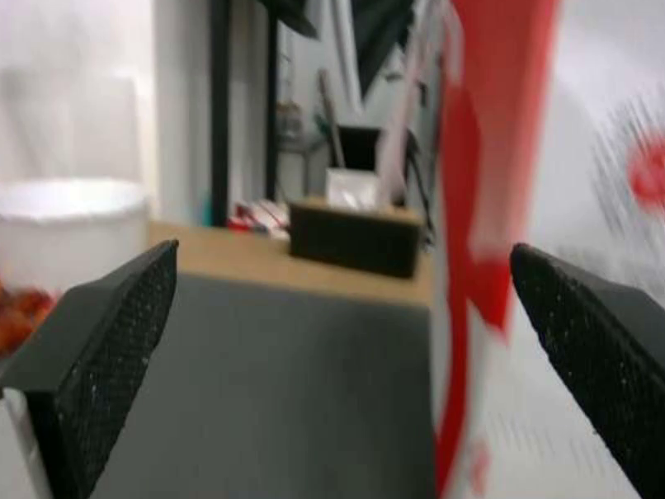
(1) From the camera's point of view, is the white bowl at column 60, row 226 or the takeout bag at column 572, row 185 farther away? Reply in plain English.
Solution: I think the white bowl.
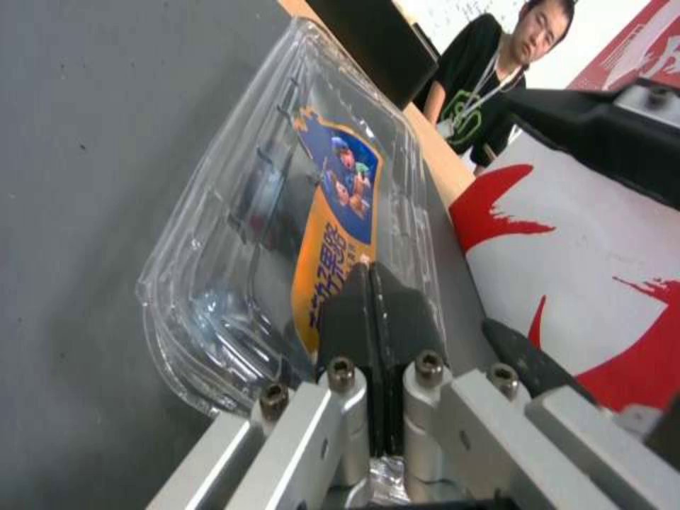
(2) From the camera's point of view, is the surface at column 556, row 316 or the surface at column 459, row 178 farther away? Reply in plain English.
Solution: I think the surface at column 459, row 178.
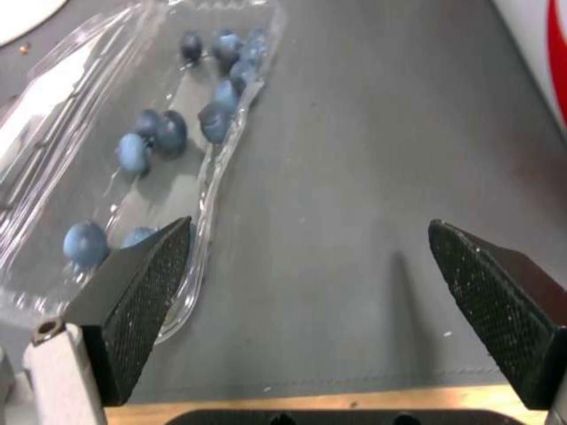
(3) From the camera's point of view, is the berry tray at column 142, row 148 or the surface at column 133, row 372 farther away? Reply in plain English.
Solution: I think the berry tray at column 142, row 148.
